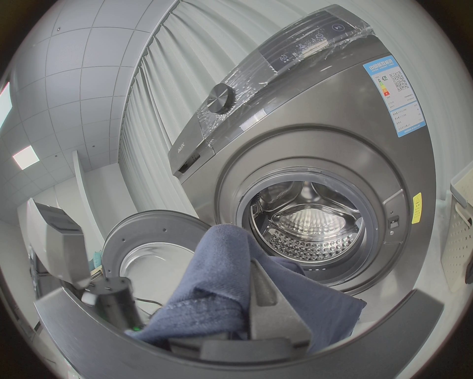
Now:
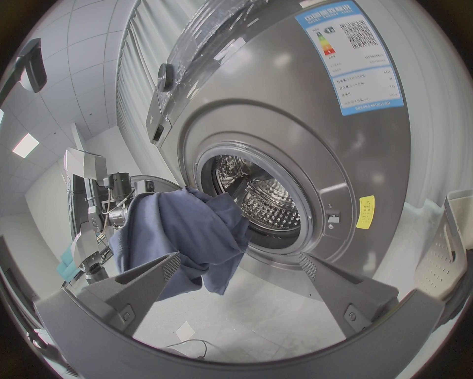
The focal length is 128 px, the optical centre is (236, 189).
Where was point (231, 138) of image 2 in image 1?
[300, 164]
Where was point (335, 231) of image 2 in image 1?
[394, 236]
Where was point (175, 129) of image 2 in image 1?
[220, 156]
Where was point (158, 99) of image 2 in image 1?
[200, 124]
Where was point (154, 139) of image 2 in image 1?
[180, 170]
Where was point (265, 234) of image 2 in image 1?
[308, 268]
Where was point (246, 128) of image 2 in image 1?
[319, 153]
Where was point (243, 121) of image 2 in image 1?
[318, 146]
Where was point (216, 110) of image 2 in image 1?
[286, 135]
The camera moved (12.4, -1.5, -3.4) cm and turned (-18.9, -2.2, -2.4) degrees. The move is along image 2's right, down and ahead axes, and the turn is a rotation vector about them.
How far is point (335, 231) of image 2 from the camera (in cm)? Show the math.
In image 1: (394, 236)
Lens distortion: too large to triangulate
Estimated depth ≈ 16.8 cm
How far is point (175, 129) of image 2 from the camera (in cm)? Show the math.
In image 1: (220, 156)
Lens distortion: too large to triangulate
Estimated depth ≈ 27.1 cm
